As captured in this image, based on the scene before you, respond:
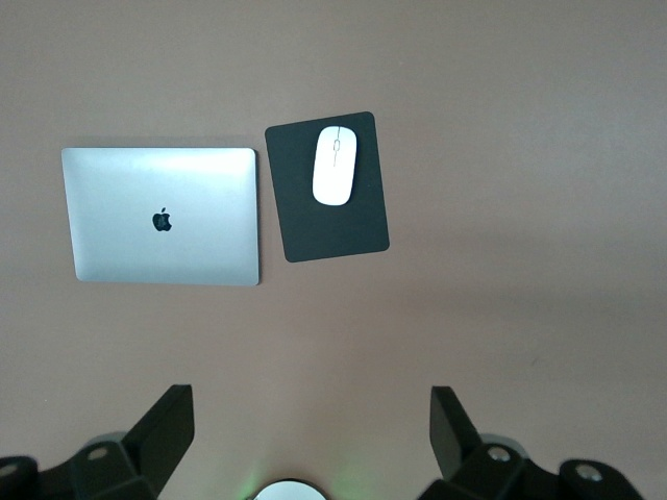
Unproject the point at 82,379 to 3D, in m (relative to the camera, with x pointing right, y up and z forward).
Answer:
(-0.441, -0.218, 0.696)

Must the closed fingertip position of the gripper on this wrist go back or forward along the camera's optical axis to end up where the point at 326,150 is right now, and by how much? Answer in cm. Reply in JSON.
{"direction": "forward", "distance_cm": 41.7}

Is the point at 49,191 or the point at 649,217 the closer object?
the point at 649,217

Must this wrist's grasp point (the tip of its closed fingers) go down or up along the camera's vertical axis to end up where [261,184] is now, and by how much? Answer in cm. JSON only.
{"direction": "up", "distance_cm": 16.8}

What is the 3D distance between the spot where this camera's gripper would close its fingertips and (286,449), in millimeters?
609

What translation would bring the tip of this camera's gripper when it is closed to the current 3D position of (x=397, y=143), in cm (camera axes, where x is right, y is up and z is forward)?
(10.0, 22.6, 42.8)

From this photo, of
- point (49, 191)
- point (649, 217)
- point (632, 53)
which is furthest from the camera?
point (49, 191)

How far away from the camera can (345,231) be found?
2.037ft

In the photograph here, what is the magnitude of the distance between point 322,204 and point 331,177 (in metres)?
0.05

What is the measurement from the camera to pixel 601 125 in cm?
57.3

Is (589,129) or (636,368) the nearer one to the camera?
(589,129)

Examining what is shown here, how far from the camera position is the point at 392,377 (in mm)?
663

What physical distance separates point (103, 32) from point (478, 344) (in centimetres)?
73.8

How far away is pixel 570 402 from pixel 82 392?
32.61 inches

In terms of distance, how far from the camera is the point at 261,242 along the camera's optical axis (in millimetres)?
632

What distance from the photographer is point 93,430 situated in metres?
0.71

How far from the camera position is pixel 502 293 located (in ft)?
2.06

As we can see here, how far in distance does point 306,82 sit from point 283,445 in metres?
0.59

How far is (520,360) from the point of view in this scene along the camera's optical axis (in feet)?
2.12

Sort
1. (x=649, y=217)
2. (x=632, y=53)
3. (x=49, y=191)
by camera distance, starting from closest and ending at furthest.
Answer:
(x=632, y=53)
(x=649, y=217)
(x=49, y=191)

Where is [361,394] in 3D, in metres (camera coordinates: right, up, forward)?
(0.041, -0.233, 0.672)

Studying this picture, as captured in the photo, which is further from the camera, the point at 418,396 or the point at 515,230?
the point at 418,396

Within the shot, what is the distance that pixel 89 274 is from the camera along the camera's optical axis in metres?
0.66

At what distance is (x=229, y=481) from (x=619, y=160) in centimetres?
82.3

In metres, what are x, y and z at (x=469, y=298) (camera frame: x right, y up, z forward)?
(0.208, -0.069, 0.631)

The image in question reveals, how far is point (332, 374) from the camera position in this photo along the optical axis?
26.31 inches

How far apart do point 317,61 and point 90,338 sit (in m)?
0.58
